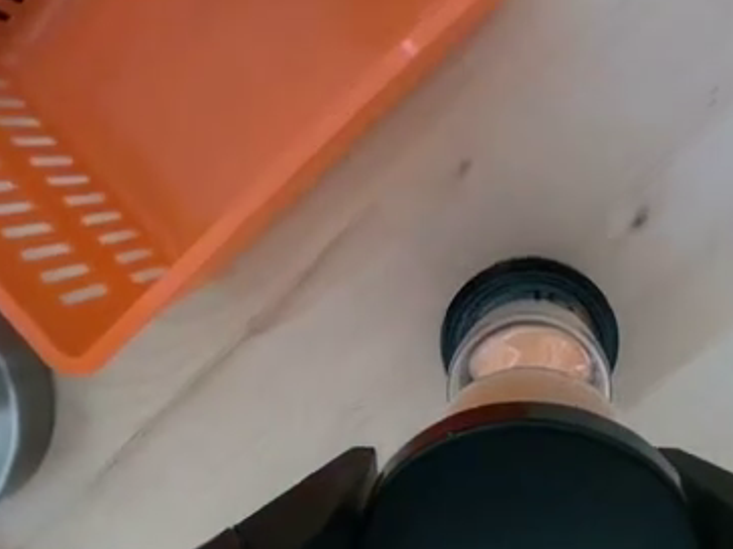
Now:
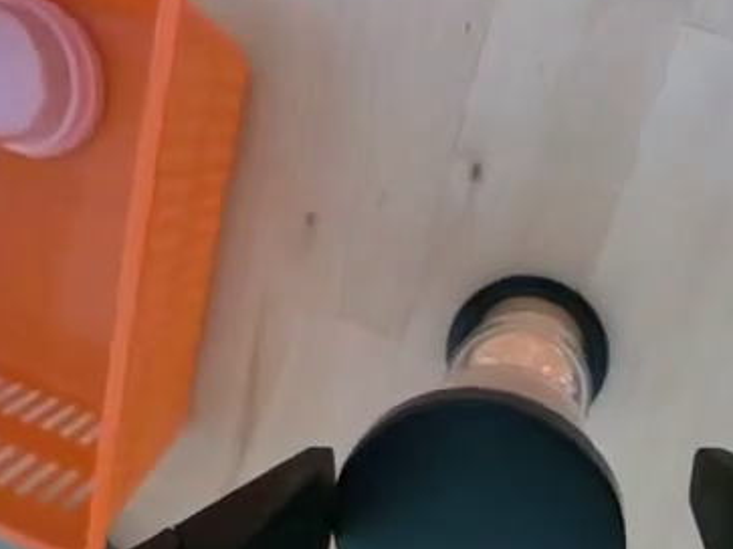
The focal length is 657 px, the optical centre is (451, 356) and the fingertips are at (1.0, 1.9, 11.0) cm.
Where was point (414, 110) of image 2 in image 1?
[622, 135]
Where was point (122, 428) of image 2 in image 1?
[190, 278]
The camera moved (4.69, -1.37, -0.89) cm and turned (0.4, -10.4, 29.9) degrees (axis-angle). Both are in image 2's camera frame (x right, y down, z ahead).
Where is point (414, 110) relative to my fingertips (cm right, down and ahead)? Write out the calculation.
In image 1: (622, 135)
Lens distortion: small
Corrected for the turn = (622, 135) rotated by (-0.4, 10.4, -29.9) degrees = (608, 40)
Shift in x = 608 − 414 = 194 px
Pixels from centre = 608 − 451 = 157 px
Depth = (focal length × move right − pixels from centre × move ahead) ÷ shift = (657 × 4.69 − 157 × (-0.89)) ÷ 194 = (3081.33 − (-139.73)) ÷ 194 = 3221.06 ÷ 194 = 16.6 cm
Right of the camera = (x − centre x) × depth ÷ focal length = (414 − 451) × 16.6 ÷ 657 = -0.9 cm
Down from the camera = (y − centre y) × depth ÷ focal length = (110 − 356) × 16.6 ÷ 657 = -6.2 cm
From the fingertips = (right, down, depth) − fingertips = (-0.9, -6.2, 16.6) − (1.0, 1.9, 11.0) = (-1.9, -8.1, 5.6) cm
Would the fingertips close on that exact spot? no
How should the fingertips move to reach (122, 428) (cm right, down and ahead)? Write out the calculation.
In image 1: (190, 278)
Lens distortion: small
Corrected for the turn = (190, 278) rotated by (-0.4, 10.4, -29.9) degrees = (313, 390)
Shift in x = 313 − 122 = 191 px
Pixels from centre = 313 − 451 = -138 px
Depth = (focal length × move right − pixels from centre × move ahead) ÷ shift = (657 × 4.69 − (-138) × (-0.89)) ÷ 191 = (3081.33 − 122.82) ÷ 191 = 2958.51 ÷ 191 = 15.5 cm
Right of the camera = (x − centre x) × depth ÷ focal length = (122 − 451) × 15.5 ÷ 657 = -7.8 cm
Down from the camera = (y − centre y) × depth ÷ focal length = (428 − 356) × 15.5 ÷ 657 = 1.7 cm
From the fingertips = (right, down, depth) − fingertips = (-7.8, 1.7, 15.5) − (1.0, 1.9, 11.0) = (-8.8, -0.2, 4.5) cm
Would the fingertips close on that exact spot? no
